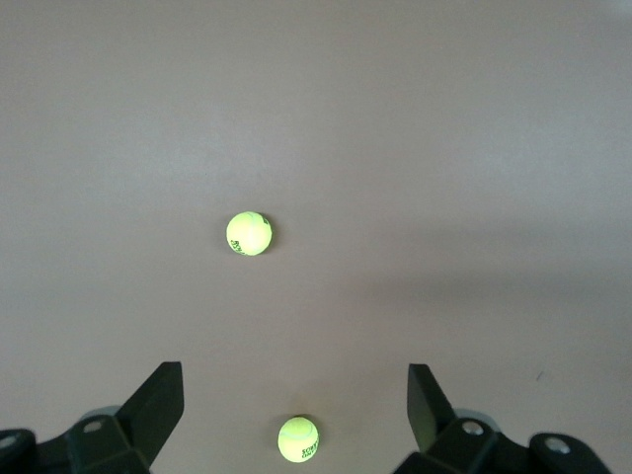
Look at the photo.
please estimate depth for pixel column 488, row 210
In centimeters, please.
=> 61.1 centimeters
Please report the distance between the lens and pixel column 583, row 280. In centimeters, please.
=> 62.3 centimeters
What's the depth to pixel column 346, row 428? In centimeters, please.
=> 66.4 centimeters
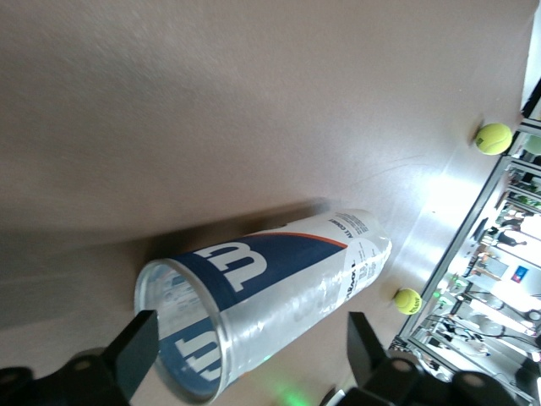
please estimate depth for pixel column 53, row 39
In centimeters, please.
=> 10.8 centimeters
Please report the distance between the lens and pixel column 406, row 187. In centimeters, please.
=> 50.1 centimeters
What's the depth to pixel column 401, row 308? In centimeters, please.
=> 84.2 centimeters
